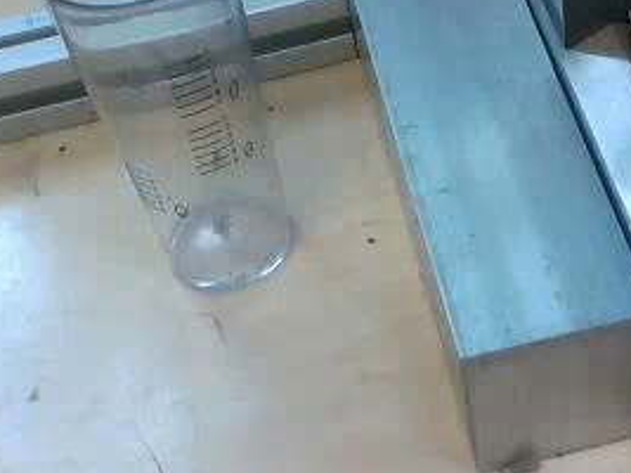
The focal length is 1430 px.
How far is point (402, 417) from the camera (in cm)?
40.7
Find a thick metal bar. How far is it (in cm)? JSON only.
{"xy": [544, 303], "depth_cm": 36.0}
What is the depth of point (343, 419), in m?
0.409
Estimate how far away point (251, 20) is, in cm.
48.9
